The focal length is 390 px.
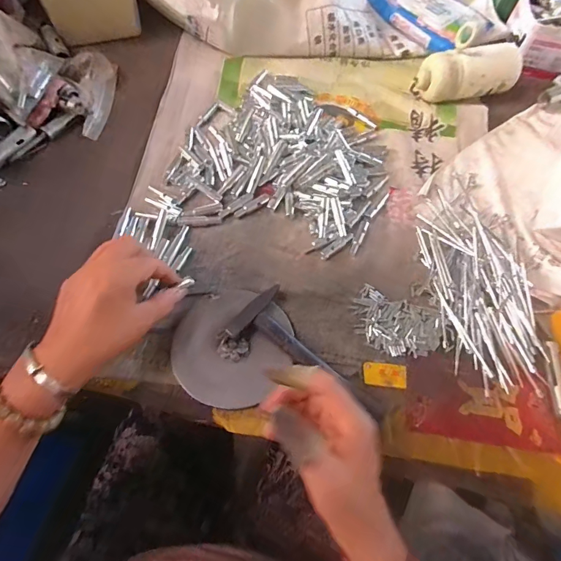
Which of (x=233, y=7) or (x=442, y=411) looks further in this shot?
(x=233, y=7)

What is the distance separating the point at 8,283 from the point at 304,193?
0.357 meters

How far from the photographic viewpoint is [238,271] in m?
0.458

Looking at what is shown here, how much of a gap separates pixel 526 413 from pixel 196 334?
0.352m

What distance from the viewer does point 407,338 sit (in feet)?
1.417

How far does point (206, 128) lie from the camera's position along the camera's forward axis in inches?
21.56

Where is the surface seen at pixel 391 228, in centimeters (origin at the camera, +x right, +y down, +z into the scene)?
(14.2, -6.6, 49.9)

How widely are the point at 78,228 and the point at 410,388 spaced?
427mm

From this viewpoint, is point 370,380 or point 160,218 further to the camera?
point 160,218

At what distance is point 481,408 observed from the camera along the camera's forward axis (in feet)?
1.310

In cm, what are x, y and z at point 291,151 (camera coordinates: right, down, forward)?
(1.4, -16.9, 51.2)

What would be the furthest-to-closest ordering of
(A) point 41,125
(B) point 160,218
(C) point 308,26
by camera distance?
(C) point 308,26
(A) point 41,125
(B) point 160,218

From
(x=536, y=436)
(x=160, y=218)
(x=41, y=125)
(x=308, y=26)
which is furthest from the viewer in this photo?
(x=308, y=26)

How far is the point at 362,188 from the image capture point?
513 mm

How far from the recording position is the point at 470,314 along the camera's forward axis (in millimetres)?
441

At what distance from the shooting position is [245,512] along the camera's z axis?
531 mm

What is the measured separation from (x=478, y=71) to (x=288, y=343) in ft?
1.590

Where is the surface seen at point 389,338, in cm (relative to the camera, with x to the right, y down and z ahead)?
(12.0, 6.4, 43.0)

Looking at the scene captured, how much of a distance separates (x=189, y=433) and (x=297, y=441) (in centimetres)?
29.8

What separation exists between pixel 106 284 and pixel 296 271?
211 millimetres

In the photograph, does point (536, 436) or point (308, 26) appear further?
point (308, 26)

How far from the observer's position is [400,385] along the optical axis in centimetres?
40.7

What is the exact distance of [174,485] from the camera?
50.8 cm
